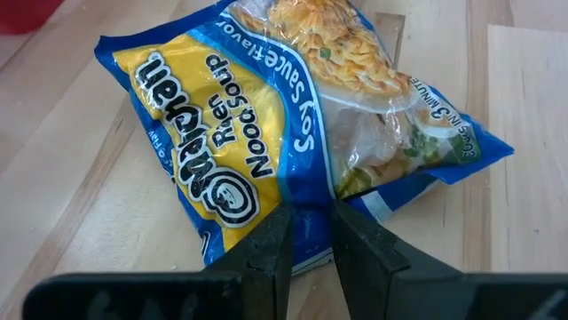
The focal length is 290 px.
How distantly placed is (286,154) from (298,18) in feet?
0.19

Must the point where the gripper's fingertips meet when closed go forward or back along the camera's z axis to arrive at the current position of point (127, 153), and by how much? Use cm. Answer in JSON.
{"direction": "forward", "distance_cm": 3.0}

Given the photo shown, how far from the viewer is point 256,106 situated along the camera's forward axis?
0.11 metres

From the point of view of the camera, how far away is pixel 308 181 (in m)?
0.10

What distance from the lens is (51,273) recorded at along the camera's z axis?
11.7 centimetres

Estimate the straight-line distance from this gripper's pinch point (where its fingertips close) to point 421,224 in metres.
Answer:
0.04

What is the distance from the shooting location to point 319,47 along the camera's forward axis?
4.16 inches

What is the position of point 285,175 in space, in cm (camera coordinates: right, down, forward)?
(0.0, 0.4, 9.6)

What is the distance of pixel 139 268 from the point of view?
11.5 centimetres

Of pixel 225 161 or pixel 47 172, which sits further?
pixel 47 172

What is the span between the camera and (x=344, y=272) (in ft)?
0.28

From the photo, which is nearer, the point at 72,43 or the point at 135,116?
the point at 135,116

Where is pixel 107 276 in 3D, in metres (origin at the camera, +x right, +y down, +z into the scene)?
(-0.022, 0.014, 0.036)

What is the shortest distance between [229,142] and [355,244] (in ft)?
0.18

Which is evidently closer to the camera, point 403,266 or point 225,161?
point 403,266

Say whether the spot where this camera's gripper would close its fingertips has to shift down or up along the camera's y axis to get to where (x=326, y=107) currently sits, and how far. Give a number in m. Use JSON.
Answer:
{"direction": "up", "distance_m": 0.038}

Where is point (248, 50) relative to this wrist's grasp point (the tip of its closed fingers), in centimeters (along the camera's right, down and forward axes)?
(-2.5, -6.4, 0.6)

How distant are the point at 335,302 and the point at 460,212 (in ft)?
0.20

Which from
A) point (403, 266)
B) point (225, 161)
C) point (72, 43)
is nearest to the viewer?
point (403, 266)

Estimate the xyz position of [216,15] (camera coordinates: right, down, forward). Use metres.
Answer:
(-0.031, -0.066, 0.128)

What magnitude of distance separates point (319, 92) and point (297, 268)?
0.06 meters

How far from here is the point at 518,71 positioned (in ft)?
0.47

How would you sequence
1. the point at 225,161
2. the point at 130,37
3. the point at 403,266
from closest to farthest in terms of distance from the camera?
1. the point at 403,266
2. the point at 225,161
3. the point at 130,37

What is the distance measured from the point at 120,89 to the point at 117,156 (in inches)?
1.74

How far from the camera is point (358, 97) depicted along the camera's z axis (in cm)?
9.8

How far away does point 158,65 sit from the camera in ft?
0.39

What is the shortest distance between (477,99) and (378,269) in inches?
4.59
